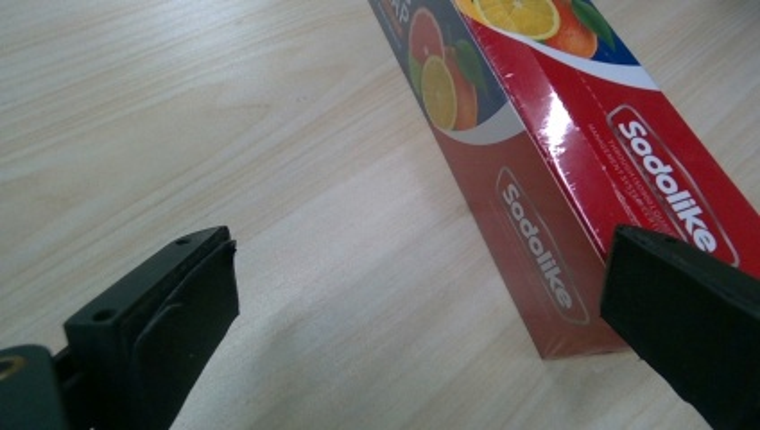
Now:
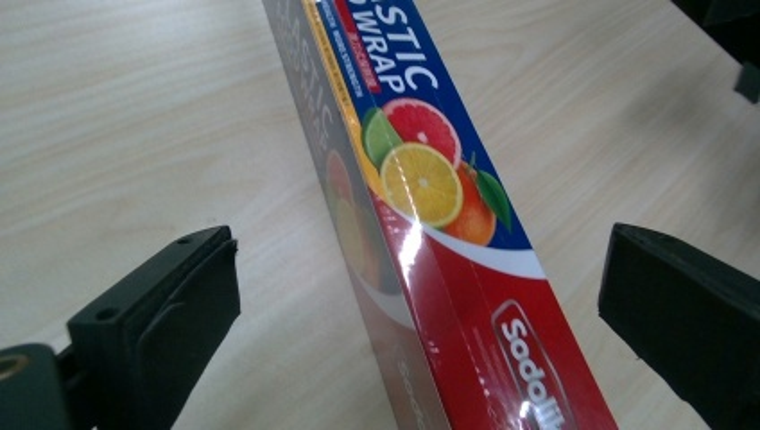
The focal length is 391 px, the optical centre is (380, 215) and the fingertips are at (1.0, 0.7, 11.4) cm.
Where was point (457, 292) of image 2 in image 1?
[566, 93]
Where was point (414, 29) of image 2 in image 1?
out of view
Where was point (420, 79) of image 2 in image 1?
out of view
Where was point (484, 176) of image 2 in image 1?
[579, 4]
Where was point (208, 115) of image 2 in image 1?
[290, 15]
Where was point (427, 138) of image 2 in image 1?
out of view
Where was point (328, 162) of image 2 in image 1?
[411, 29]
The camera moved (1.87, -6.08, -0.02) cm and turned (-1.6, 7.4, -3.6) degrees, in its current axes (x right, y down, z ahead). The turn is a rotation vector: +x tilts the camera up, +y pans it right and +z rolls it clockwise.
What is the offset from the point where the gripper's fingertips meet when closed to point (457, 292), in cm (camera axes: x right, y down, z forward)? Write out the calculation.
Match in image 1: (566, 93)
Lens distortion: small
With the camera's turn undone = (566, 93) rotated by (1.6, -7.4, 3.6) degrees = (516, 97)
Disparity in y = 97 - 292 = -195 px
Pixels from centre = 97 - 215 = -118 px
Depth = (focal length * move down - pixels from centre * move ahead) / disparity = (391 * (-6.08) - (-118) * (-0.02)) / (-195) = (-2377.28 - 2.36) / (-195) = -2379.64 / (-195) = 12.2 cm
Right of the camera = (x - centre x) * depth / focal length = (457 - 380) * 12.2 / 391 = 2.4 cm
Down from the camera = (y - centre y) * depth / focal length = (292 - 215) * 12.2 / 391 = 2.4 cm
From the fingertips = (right, down, depth) - fingertips = (2.4, 2.4, 12.2) - (1.0, 0.7, 11.4) = (1.4, 1.7, 0.8) cm
Would the fingertips close on that exact spot? no
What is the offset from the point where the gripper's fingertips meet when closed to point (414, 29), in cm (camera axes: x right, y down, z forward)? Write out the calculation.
Match in image 1: out of view, so can't triangulate
Depth by eye: about 16.2 cm
Right of the camera = (x - centre x) * depth / focal length = (414 - 380) * 16.2 / 391 = 1.4 cm
Down from the camera = (y - centre y) * depth / focal length = (29 - 215) * 16.2 / 391 = -7.7 cm
From the fingertips = (right, down, depth) - fingertips = (1.4, -7.7, 16.2) - (1.0, 0.7, 11.4) = (0.4, -8.4, 4.8) cm
Would the fingertips close on that exact spot? no
